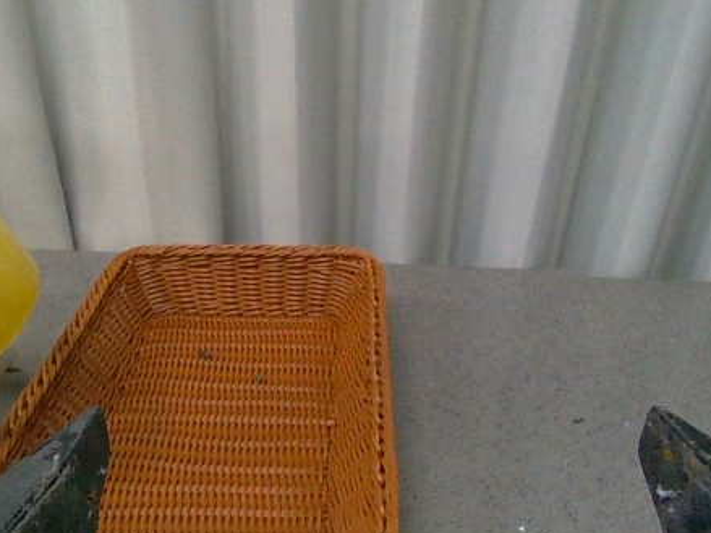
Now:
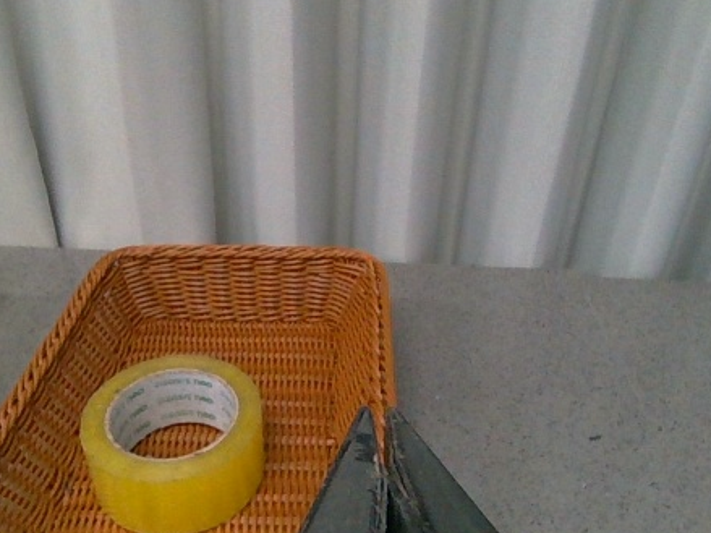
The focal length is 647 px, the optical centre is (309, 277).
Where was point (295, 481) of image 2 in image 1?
[297, 457]
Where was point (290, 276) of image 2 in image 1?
[293, 273]
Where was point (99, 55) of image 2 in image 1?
[115, 68]
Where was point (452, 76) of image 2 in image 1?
[445, 87]
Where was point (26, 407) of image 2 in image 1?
[50, 387]
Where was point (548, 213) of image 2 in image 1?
[537, 215]
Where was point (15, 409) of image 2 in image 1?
[40, 388]
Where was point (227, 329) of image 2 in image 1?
[234, 323]
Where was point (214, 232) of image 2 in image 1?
[221, 234]
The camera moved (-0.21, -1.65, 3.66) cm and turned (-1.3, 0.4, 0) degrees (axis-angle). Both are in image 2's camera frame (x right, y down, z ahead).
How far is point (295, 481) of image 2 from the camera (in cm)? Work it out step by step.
Same point in image 1: (297, 457)
Lens distortion: small
Corrected for the turn = (297, 457) rotated by (1.3, -0.4, 0) degrees = (293, 441)
Shift in y = 441 − 481 = -40 px
Pixels from centre = 441 − 277 = 164 px
Depth = (focal length × move down − pixels from centre × move ahead) ÷ shift = (647 × (-1.65) − 164 × 3.66) ÷ (-40) = (-1067.55 − 600.24) ÷ (-40) = -1667.79 ÷ (-40) = 41.7 cm
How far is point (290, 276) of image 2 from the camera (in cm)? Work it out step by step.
Same point in image 1: (293, 273)
Lens distortion: small
Corrected for the turn = (293, 273) rotated by (1.3, -0.4, 0) degrees = (288, 258)
Shift in y = 258 − 276 = -18 px
Pixels from centre = 258 − 277 = -19 px
Depth = (focal length × move down − pixels from centre × move ahead) ÷ shift = (647 × (-1.65) − (-19) × 3.66) ÷ (-18) = (-1067.55 − (-69.54)) ÷ (-18) = -998.01 ÷ (-18) = 55.4 cm
